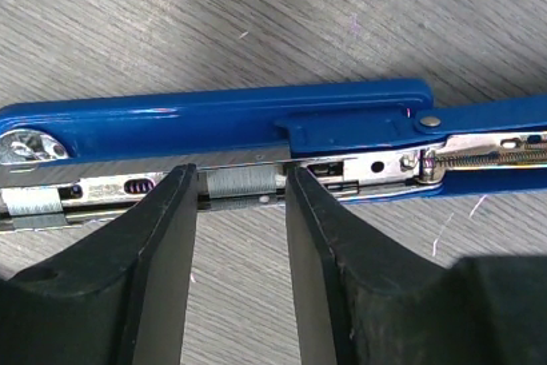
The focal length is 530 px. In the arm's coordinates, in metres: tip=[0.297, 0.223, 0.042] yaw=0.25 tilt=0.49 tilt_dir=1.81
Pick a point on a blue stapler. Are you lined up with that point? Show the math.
Blue stapler: pixel (60, 162)
Where the gripper would land: (240, 168)
Offset right in the image: about -0.056 m
Offset up in the image: about -0.002 m
Image right, in the arm's axes = (cos(yaw), sin(yaw)) = (cos(0.25), sin(0.25)) = (0.969, 0.247)
Image up, in the arm's axes = (-sin(yaw), cos(yaw)) = (-0.247, 0.969)
Move = offset right * image right + offset up * image up = -0.056 * (0.969, 0.247) + (-0.002) * (-0.247, 0.969) = (-0.054, -0.016) m
New position = tip + move = (0.297, 0.223) + (-0.054, -0.016) = (0.243, 0.207) m
Length of the move = sqrt((-0.054)^2 + (-0.016)^2) = 0.056 m
Lined up (within 0.02 m)? 0.056 >= 0.02, so no
